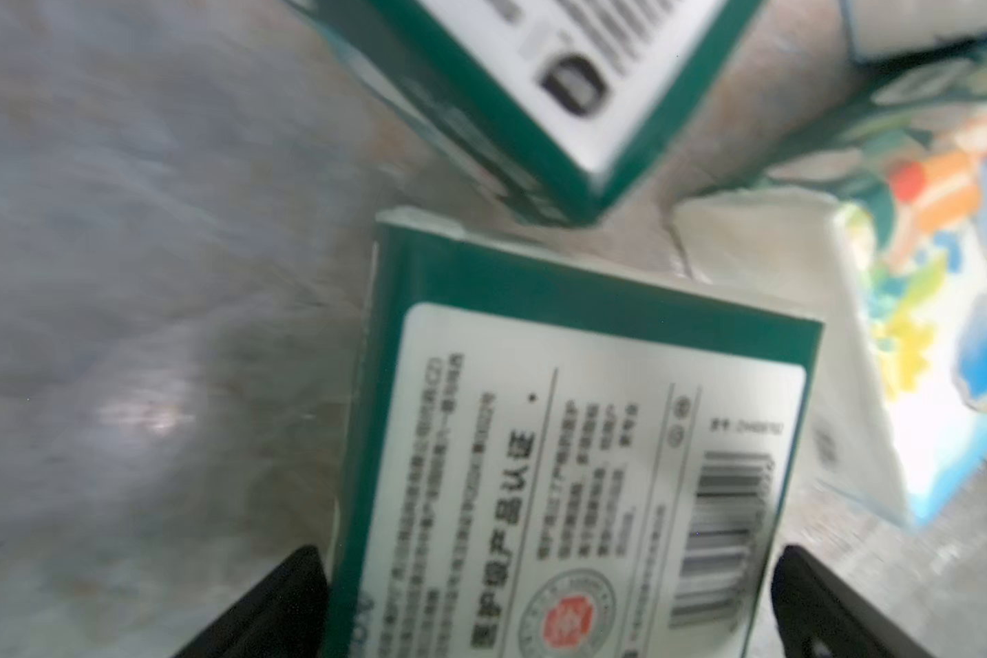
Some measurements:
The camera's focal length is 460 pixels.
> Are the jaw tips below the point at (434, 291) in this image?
yes
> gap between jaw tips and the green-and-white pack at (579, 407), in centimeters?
4.2 centimeters
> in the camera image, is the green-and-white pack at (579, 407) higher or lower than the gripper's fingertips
higher
